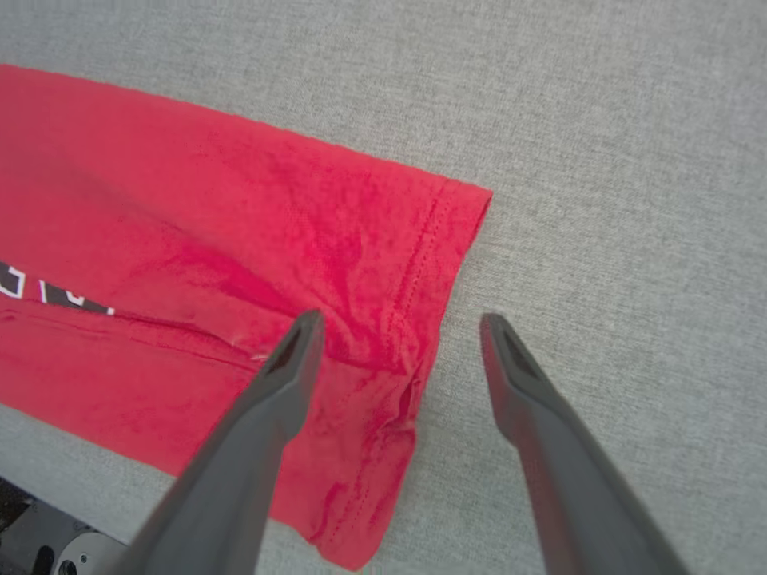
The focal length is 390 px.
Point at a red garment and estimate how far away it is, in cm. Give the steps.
Location: (204, 220)
Edges: (85, 438), (187, 104)
Size in pixels = sqrt((187 - 85)**2 + (438 - 104)**2) = 349 px
Actual size ~ 15.9 cm
Distance from the camera = focal length * actual size / size in pixels = 390 * 15.9 / 349 = 17.8 cm
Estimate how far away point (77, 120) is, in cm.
17.9
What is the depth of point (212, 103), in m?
0.176
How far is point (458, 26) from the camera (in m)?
0.165
